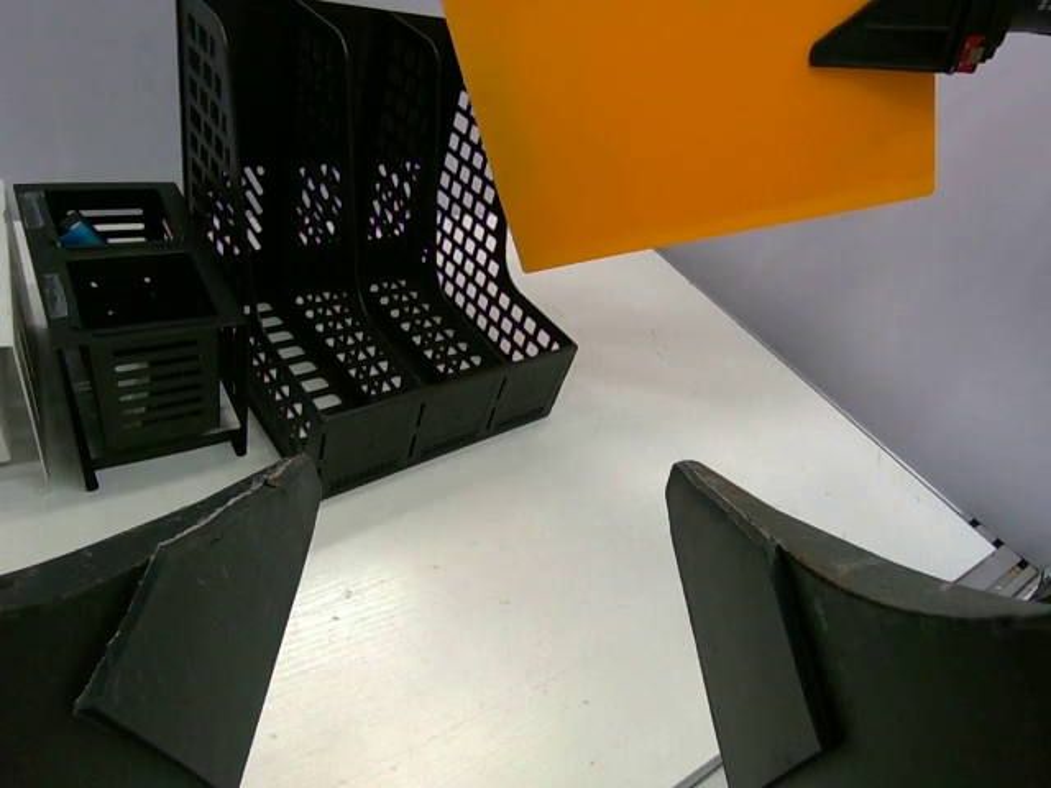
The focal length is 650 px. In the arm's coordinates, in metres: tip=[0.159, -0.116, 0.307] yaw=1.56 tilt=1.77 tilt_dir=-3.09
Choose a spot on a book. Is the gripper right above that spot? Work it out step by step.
Book: pixel (690, 115)
Spot straight below the gripper: below the image
Gap right in the image: about 0.130 m
Gap up in the image: about 0.384 m
Image right, in the arm's axes = (cos(yaw), sin(yaw)) = (cos(1.56), sin(1.56)) = (0.011, 1.000)
Image up, in the arm's axes = (-sin(yaw), cos(yaw)) = (-1.000, 0.011)
Move = gap right * image right + gap up * image up = 0.130 * (0.011, 1.000) + 0.384 * (-1.000, 0.011) = (-0.383, 0.134) m
New position = tip + move = (0.159, -0.116) + (-0.383, 0.134) = (-0.224, 0.018) m
Distance to move = sqrt((-0.383)^2 + 0.134^2) = 0.406 m
Lined up (within 0.02 m)? 0.406 >= 0.02, so no
